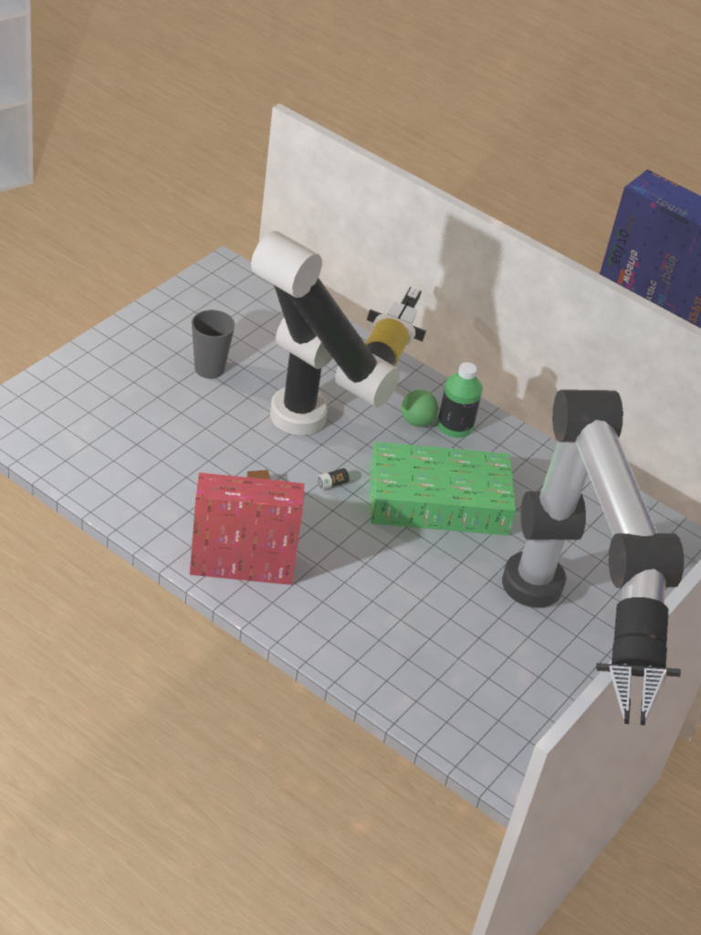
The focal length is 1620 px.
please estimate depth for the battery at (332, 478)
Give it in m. I'd say 2.75 metres.
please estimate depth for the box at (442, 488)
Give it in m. I'd say 2.71 metres.
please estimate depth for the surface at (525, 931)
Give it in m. I'd say 2.84 metres.
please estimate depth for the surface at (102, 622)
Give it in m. I'd say 3.35 metres.
